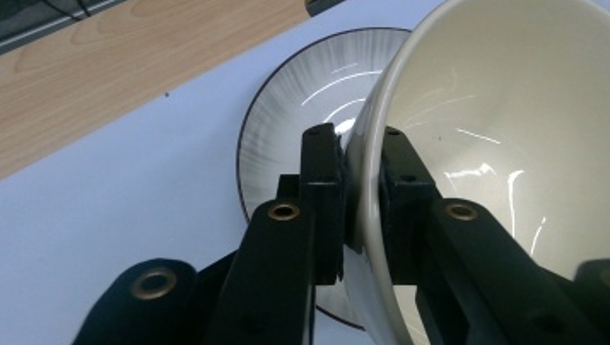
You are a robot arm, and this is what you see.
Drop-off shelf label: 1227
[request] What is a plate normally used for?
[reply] Serving food
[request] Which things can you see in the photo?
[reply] A cream-coloured bowl, a grey-white plate with a dark rim, a black gripper, a white surface and some wood-look surface.
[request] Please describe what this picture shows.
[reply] A black gripper holds the rim of a shiny cream bowl above a white surface, with a dark-rimmed plate partly hidden behind it.
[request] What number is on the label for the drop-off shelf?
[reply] 1227
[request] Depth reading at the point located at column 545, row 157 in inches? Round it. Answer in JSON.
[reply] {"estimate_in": 5}
